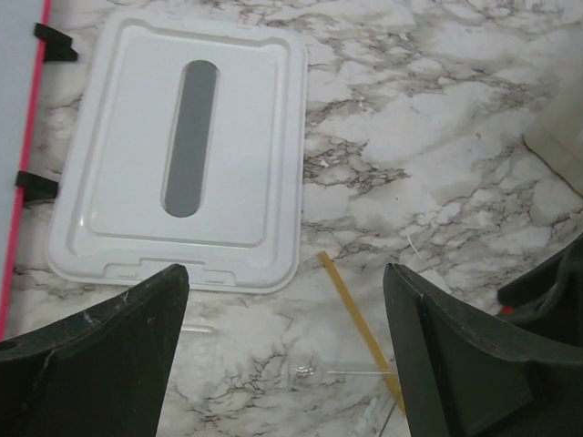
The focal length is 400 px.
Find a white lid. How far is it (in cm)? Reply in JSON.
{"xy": [181, 187], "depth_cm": 35.7}
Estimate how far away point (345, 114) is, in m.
0.427
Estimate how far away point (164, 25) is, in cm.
41.2
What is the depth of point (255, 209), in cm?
36.3
